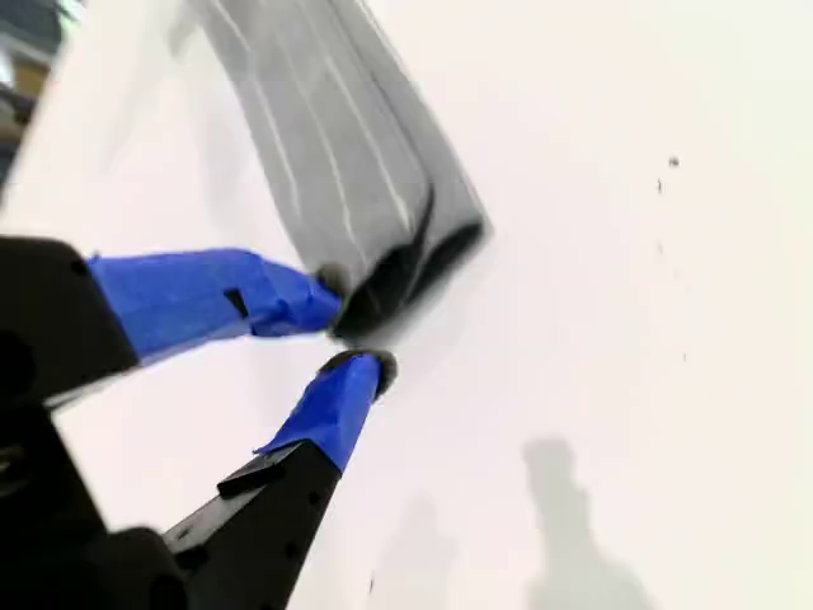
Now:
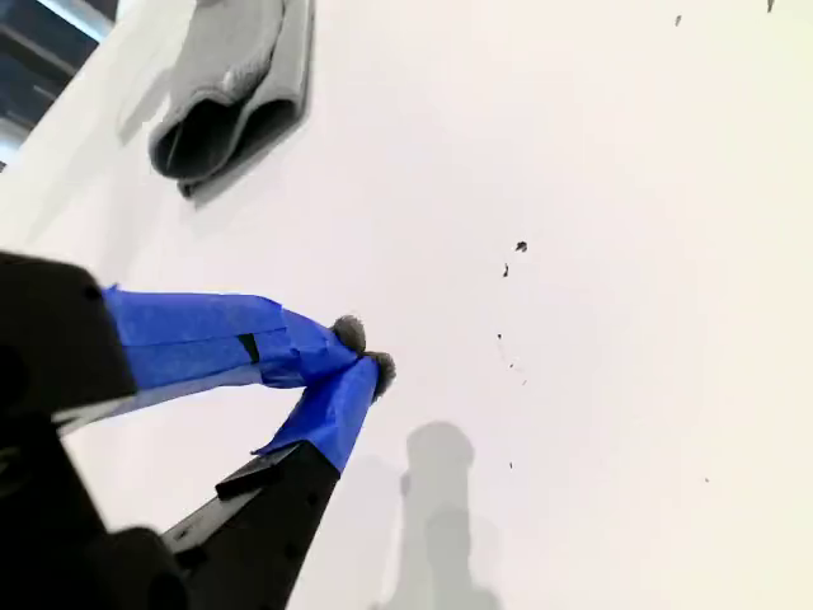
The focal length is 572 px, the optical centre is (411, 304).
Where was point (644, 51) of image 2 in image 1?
out of view
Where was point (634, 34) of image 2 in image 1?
out of view
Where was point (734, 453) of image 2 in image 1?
out of view
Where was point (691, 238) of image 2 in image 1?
out of view
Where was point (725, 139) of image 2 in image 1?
out of view
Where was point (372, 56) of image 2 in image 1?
out of view
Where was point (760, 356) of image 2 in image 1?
out of view
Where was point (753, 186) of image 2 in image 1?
out of view
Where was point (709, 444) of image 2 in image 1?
out of view
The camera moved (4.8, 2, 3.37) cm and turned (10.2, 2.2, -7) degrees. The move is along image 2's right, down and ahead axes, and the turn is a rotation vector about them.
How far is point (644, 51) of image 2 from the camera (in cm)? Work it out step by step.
Match in image 1: out of view, so can't triangulate
Estimated depth ≈ 17.1 cm
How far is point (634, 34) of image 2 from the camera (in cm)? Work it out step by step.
Match in image 1: out of view, so can't triangulate
Estimated depth ≈ 17.5 cm
